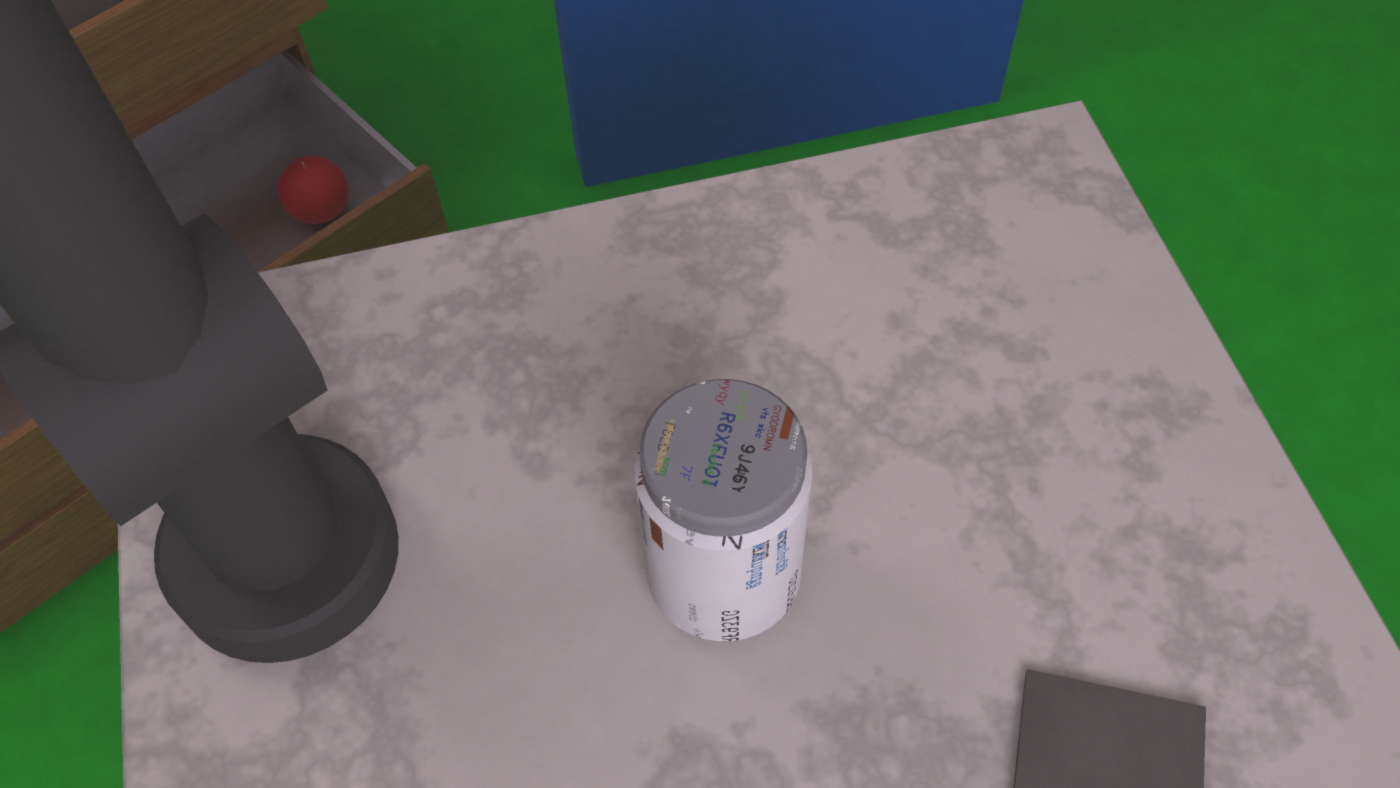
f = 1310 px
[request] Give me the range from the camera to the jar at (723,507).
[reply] From the viewpoint of this photo, the jar at (723,507) is 21.0 inches away.
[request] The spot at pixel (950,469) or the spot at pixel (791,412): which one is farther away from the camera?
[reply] From the camera's viewpoint, the farther of the spot at pixel (950,469) and the spot at pixel (791,412) is the spot at pixel (950,469).
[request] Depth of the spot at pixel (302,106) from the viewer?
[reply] Along the camera's viewing axis, the spot at pixel (302,106) is 64.1 inches out.
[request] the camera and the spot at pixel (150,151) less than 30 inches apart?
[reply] no
